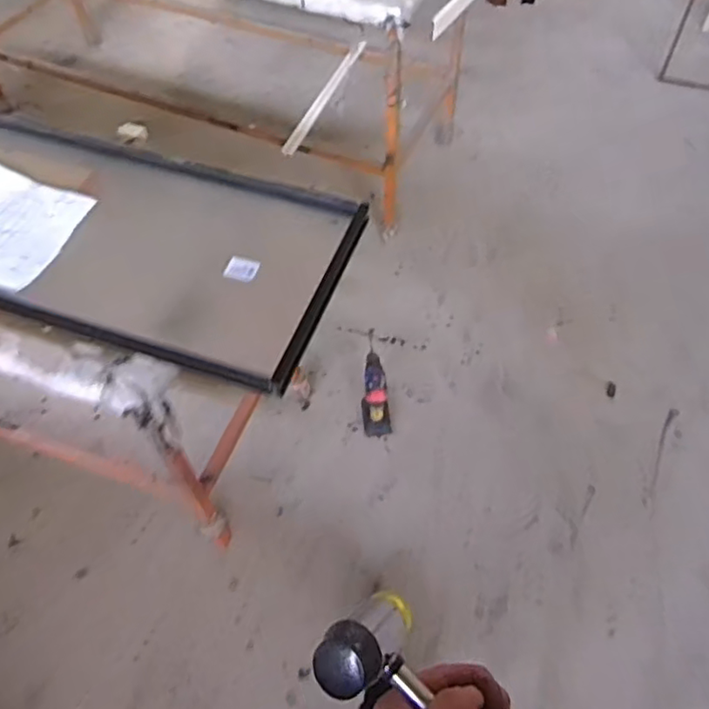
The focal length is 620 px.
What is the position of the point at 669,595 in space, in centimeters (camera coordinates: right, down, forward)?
(78.0, 59.7, 153.8)

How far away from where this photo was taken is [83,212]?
1075 mm

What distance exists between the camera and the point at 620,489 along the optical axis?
1.685m

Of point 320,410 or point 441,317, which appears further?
point 441,317

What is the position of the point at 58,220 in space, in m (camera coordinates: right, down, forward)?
(-0.511, -0.231, 1.073)

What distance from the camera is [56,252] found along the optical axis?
105.1cm

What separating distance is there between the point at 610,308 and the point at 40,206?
1669 millimetres

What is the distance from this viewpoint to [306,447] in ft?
5.841

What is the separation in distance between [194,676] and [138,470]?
512 mm

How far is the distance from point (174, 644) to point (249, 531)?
31.4 centimetres

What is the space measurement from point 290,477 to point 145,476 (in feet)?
1.437

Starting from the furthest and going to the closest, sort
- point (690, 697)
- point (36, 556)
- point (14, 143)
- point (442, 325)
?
point (442, 325) → point (36, 556) → point (690, 697) → point (14, 143)

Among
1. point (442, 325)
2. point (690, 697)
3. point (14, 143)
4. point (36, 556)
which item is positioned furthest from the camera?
point (442, 325)

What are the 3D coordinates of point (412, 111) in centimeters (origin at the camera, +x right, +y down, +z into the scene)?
(21.5, -90.5, 230.7)

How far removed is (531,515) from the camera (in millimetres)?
1644

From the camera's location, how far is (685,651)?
1464 millimetres

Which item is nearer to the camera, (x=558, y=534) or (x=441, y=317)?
(x=558, y=534)

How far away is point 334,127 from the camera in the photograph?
6.904 ft

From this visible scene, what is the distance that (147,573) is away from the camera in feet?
5.266

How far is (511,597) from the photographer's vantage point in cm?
153.8

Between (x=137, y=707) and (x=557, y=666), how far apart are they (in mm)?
985

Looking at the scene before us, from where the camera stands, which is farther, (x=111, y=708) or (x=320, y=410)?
(x=320, y=410)

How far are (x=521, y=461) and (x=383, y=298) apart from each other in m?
0.723
